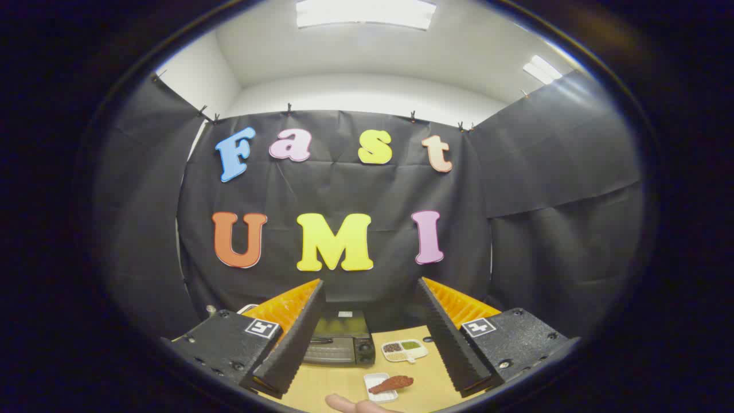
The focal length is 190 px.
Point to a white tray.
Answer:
(374, 380)

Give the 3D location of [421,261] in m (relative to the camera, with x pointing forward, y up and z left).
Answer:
(0.827, -0.282, -0.235)

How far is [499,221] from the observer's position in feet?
2.758

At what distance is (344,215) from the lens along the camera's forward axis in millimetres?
846

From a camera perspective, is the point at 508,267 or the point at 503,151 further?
the point at 503,151

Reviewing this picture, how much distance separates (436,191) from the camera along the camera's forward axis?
0.949m

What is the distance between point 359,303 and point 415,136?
1086 mm

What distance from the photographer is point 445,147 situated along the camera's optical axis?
102.5cm

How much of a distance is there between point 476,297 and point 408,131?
1220 mm

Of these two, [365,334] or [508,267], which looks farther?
[508,267]

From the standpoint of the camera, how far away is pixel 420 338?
0.582 m

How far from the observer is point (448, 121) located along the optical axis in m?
1.099

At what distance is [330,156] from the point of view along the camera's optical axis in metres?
0.896

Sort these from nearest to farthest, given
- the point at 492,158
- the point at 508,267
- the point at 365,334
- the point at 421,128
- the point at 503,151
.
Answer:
the point at 365,334
the point at 508,267
the point at 503,151
the point at 492,158
the point at 421,128

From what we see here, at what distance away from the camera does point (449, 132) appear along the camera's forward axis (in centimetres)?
106.5

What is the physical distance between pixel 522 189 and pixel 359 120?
1.014 metres

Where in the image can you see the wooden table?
(339,390)

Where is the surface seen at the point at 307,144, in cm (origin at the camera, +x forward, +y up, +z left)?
(88.4, 39.5, 34.4)

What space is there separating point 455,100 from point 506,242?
1741 mm
